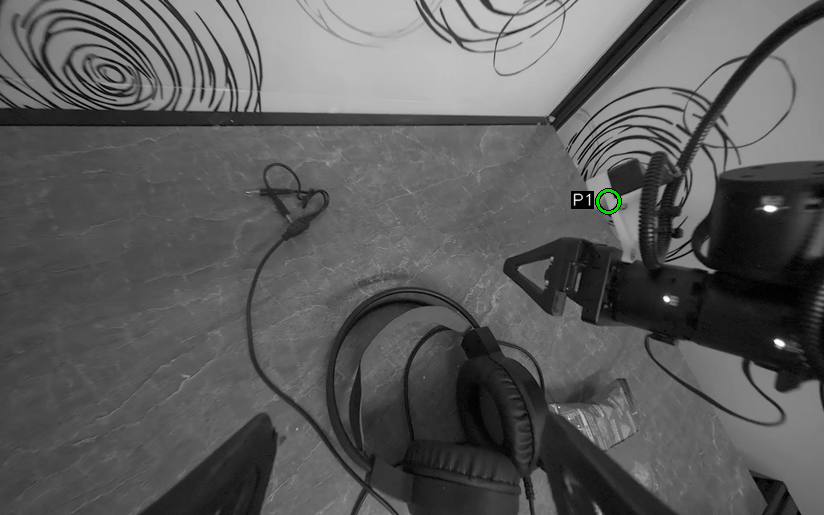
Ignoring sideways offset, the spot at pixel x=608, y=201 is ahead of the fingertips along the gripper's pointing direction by 8.1 inches.
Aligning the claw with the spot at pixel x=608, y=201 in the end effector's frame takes 7.6 inches right and 0.5 inches up.
